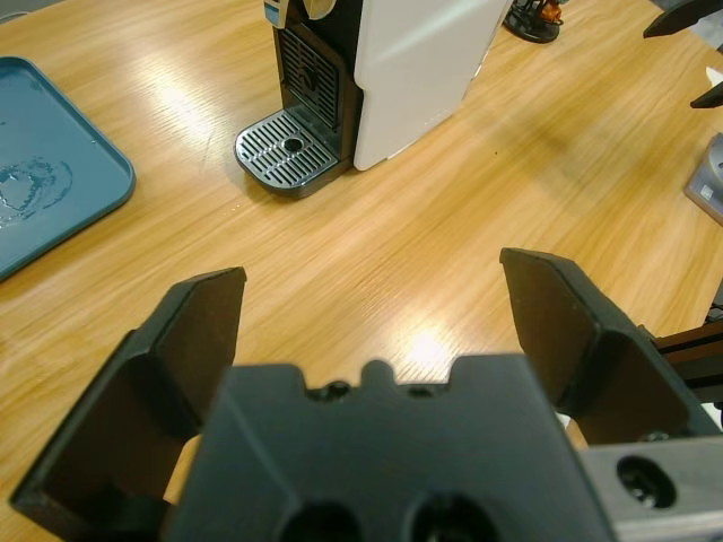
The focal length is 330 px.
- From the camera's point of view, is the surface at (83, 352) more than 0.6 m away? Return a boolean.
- false
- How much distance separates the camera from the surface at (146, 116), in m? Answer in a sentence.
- It's about 0.338 m away.
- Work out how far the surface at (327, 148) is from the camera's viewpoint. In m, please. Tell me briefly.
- Close to 0.331 m.
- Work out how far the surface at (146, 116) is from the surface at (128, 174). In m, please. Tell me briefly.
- Estimated: 0.075 m.
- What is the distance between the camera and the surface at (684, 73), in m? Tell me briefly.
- Looks like 0.577 m.
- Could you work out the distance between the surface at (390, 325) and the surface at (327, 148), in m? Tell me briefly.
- Close to 0.185 m.
